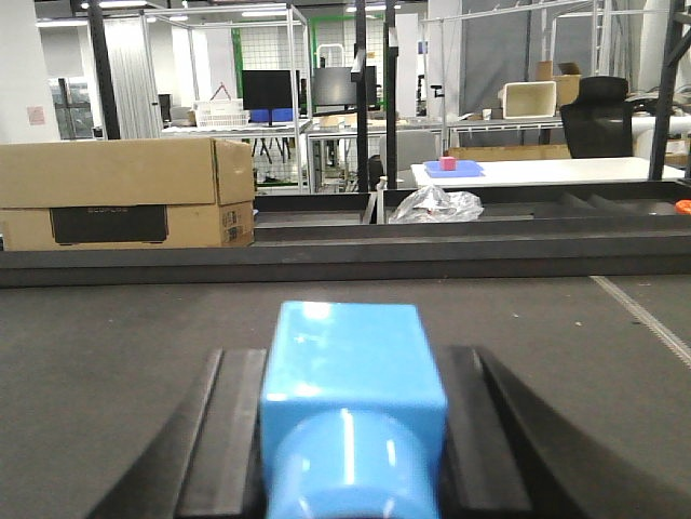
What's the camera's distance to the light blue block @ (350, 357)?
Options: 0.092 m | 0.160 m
0.092 m
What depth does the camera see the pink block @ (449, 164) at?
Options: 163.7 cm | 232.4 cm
232.4 cm
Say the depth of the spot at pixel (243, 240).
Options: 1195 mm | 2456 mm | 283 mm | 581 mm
1195 mm
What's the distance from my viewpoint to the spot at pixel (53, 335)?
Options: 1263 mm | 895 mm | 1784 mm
895 mm
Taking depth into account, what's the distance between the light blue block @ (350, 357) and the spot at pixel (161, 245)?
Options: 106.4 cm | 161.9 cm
106.4 cm
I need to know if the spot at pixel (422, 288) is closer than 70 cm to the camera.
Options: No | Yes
No
